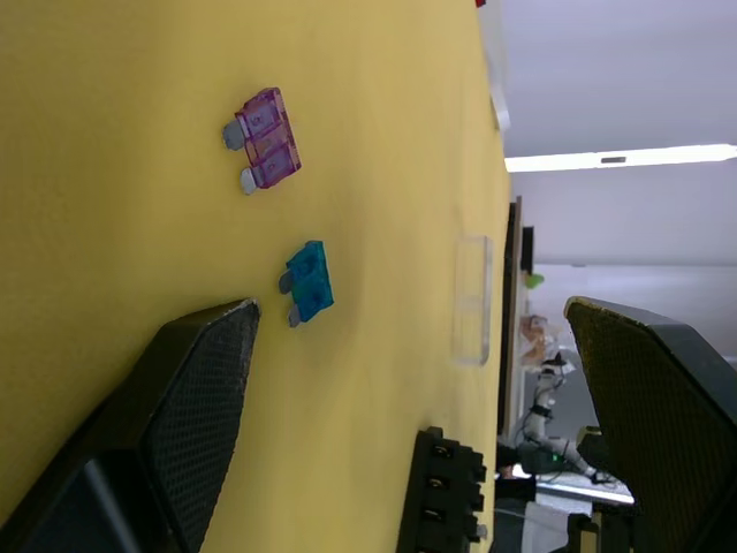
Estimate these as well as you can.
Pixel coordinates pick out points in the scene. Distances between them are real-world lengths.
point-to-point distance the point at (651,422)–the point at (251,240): 8.4 cm
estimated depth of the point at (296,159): 10.8 cm
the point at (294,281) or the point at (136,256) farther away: The point at (294,281)
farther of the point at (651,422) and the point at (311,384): The point at (311,384)
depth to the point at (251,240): 10.4 cm
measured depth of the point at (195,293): 8.7 cm
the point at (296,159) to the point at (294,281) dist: 3.0 cm
